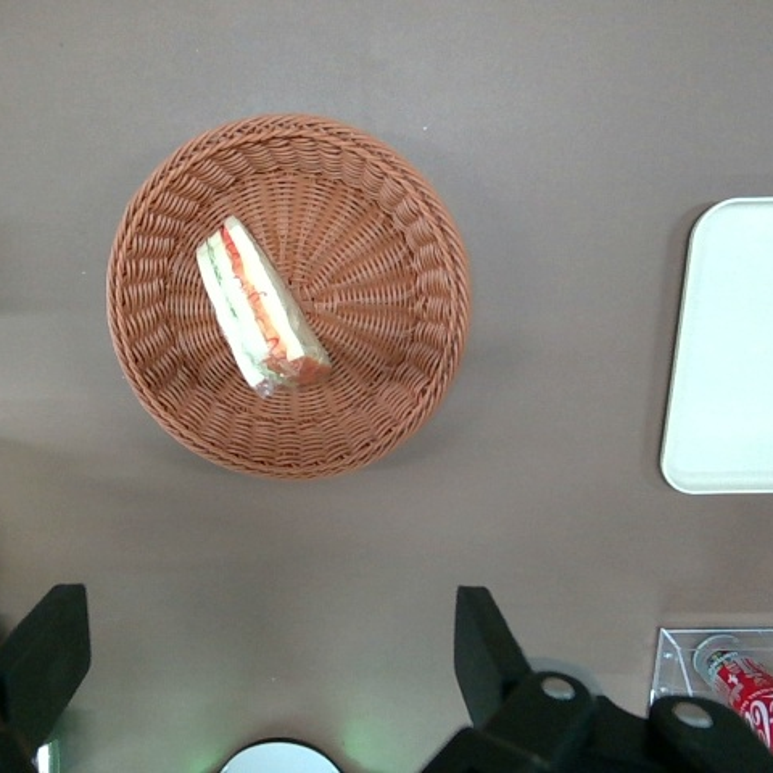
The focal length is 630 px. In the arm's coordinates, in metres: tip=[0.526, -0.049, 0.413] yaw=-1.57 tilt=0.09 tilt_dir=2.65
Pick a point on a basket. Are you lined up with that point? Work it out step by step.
Basket: pixel (363, 242)
Where the gripper would land: (323, 357)
Gap right in the image ≈ 0.032 m
Gap up in the image ≈ 0.087 m
Image right, in the arm's axes = (cos(yaw), sin(yaw)) = (cos(-1.57), sin(-1.57)) = (0.001, -1.000)
Image up, in the arm's axes = (-sin(yaw), cos(yaw)) = (1.000, 0.001)
Move = gap right · image right + gap up · image up = 0.032 · (0.001, -1.000) + 0.087 · (1.000, 0.001) = (0.087, -0.032) m
Target = tip + move = (0.526, -0.049) + (0.087, -0.032) = (0.613, -0.081) m
Length of the move = √(0.087² + (-0.032)²) = 0.093 m
Lined up (within 0.02 m)? 0.093 ≥ 0.02, so no
